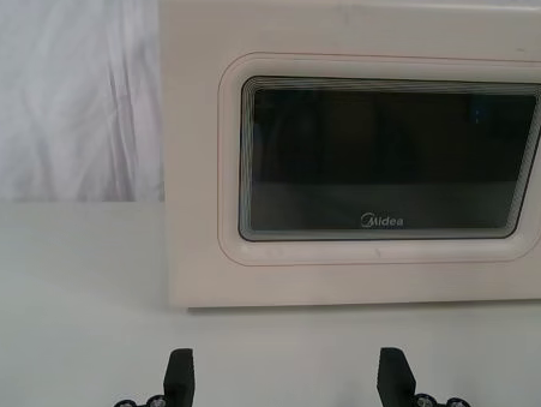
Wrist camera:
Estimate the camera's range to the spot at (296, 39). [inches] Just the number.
12.1

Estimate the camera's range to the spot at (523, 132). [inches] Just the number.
14.2

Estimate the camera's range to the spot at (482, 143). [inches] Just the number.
14.2

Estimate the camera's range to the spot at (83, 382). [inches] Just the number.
13.0

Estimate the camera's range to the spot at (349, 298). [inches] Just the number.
15.6

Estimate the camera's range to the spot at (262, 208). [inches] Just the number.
14.2

